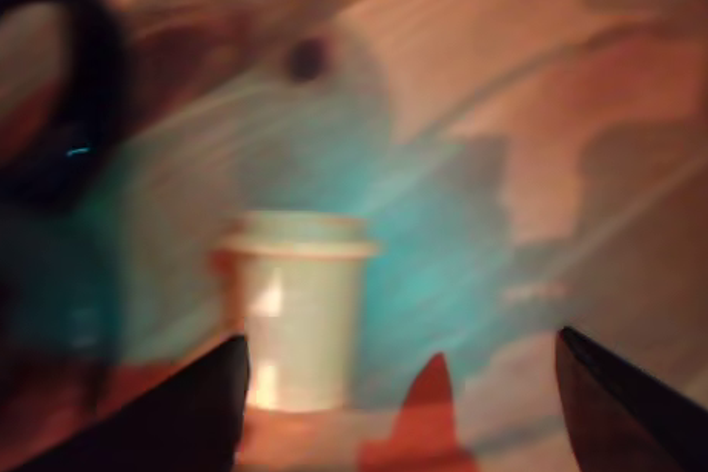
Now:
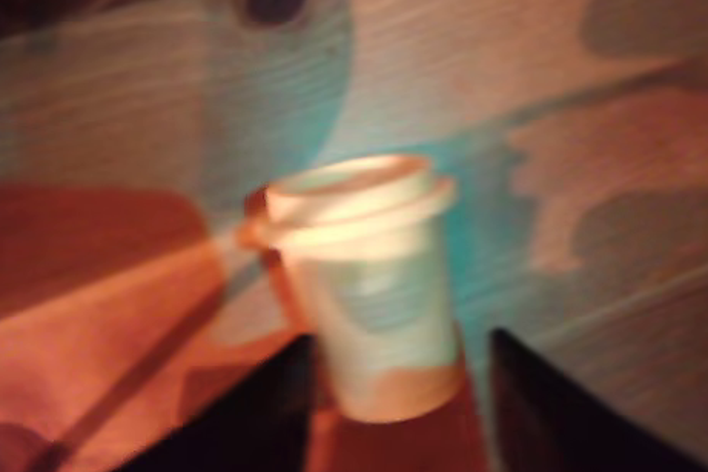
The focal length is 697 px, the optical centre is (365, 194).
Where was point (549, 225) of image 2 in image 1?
[552, 169]
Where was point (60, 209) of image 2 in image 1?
[199, 248]
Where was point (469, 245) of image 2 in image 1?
[497, 199]
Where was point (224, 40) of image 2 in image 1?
[281, 99]
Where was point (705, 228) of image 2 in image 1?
[669, 141]
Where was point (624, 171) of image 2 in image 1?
[595, 116]
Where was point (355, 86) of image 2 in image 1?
[382, 107]
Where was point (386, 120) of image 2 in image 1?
[411, 125]
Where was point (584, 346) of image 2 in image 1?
[605, 252]
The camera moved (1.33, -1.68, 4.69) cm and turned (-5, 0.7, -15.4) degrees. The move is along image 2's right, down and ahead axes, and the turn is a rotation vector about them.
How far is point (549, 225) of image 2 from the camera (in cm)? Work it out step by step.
In image 1: (552, 169)
Lens distortion: small
Without the rotation = (552, 169) rotated by (5, -0.7, 15.4) degrees = (552, 158)
Parallax in y = 158 - 225 = -67 px
Pixels from centre = 158 - 194 = -36 px
Depth = (focal length * move down - pixels from centre * move ahead) / parallax = (697 * (-1.68) - (-36) * 4.69) / (-67) = (-1170.96 - (-168.84)) / (-67) = -1002.12 / (-67) = 15.0 cm
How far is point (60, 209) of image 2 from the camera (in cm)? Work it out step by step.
In image 1: (199, 248)
Lens distortion: small
Without the rotation = (199, 248) rotated by (5, -0.7, 15.4) degrees = (190, 141)
Parallax in x = 190 - 60 = 130 px
Pixels from centre = 190 - 365 = -175 px
Depth = (focal length * move right - pixels from centre * move ahead) / parallax = (697 * 1.33 - (-175) * 4.69) / 130 = (927.01 - (-820.75)) / 130 = 1747.76 / 130 = 13.4 cm
